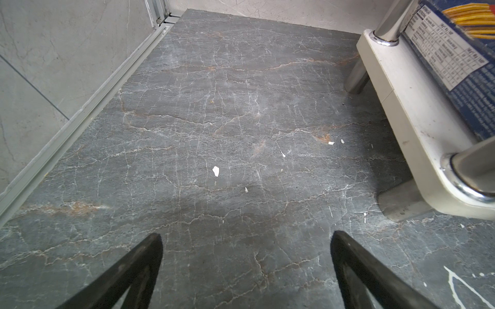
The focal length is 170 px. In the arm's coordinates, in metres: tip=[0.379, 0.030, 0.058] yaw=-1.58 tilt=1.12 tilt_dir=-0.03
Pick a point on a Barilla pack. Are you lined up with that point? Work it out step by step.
Barilla pack: at (449, 32)
Spot straight below the gripper: (243, 258)
Offset right in the picture ≈ 0.171 m
Offset up in the picture ≈ 0.143 m
Picture right, in the arm's axes = (cos(yaw), sin(yaw)) = (cos(-1.58), sin(-1.58)) = (-0.009, -1.000)
Picture up, in the arm's axes = (-sin(yaw), cos(yaw)) = (1.000, -0.009)
Move = offset right × picture right + offset up × picture up = 0.171 × (-0.009, -1.000) + 0.143 × (1.000, -0.009) = (0.141, -0.172) m
Target = tip + move = (0.379, 0.030) + (0.141, -0.172) = (0.520, -0.142) m
Length of the move = √(0.141² + (-0.172)²) = 0.222 m
Lined up (within 0.02 m)? 0.222 ≥ 0.02, so no
